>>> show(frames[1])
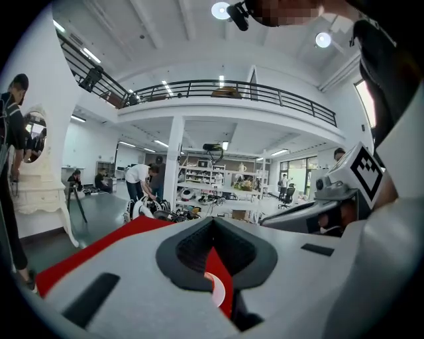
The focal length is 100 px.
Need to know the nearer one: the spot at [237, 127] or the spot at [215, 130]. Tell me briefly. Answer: The spot at [237, 127], by the look of it.
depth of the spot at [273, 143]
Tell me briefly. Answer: Approximately 3.86 meters.
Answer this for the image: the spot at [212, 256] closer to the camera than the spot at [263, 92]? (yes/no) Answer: yes
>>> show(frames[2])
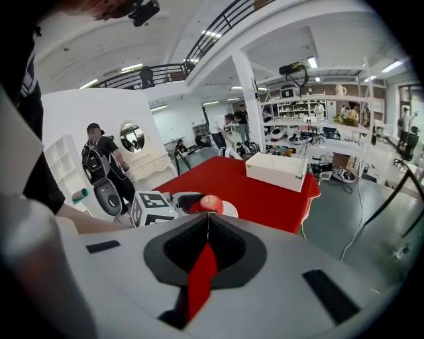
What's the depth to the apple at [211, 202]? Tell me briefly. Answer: Looks like 0.28 meters.
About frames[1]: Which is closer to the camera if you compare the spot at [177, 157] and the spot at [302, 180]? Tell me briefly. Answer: The spot at [177, 157] is the nearer one.
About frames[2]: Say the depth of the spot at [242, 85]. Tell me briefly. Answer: 1.70 meters.
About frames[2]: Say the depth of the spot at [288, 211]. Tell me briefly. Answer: Estimated at 0.25 meters.
